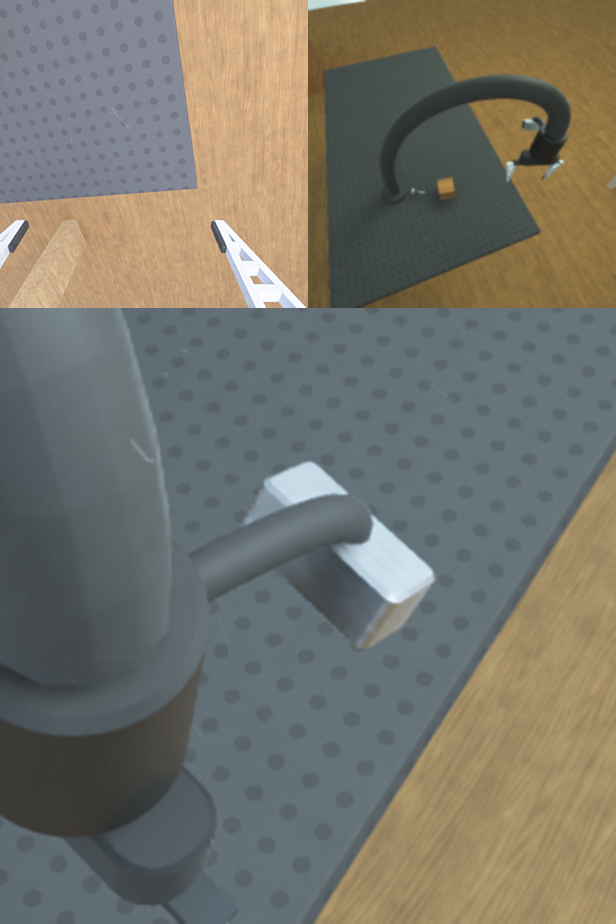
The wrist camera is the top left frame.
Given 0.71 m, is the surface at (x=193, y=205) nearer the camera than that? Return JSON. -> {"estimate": false}
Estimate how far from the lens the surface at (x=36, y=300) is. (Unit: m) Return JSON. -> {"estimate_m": 1.183}
